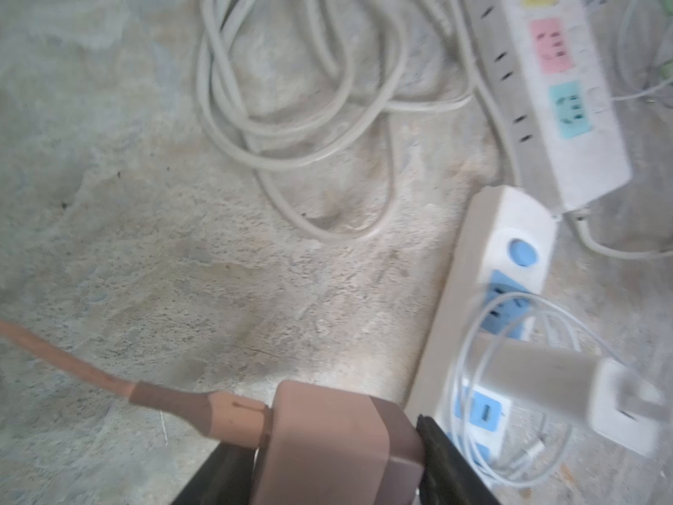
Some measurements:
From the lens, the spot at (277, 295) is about 6.1 inches away.
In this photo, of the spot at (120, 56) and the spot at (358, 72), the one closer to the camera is the spot at (120, 56).
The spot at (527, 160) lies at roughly 8.1 inches from the camera.
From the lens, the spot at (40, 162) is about 4.9 inches away.
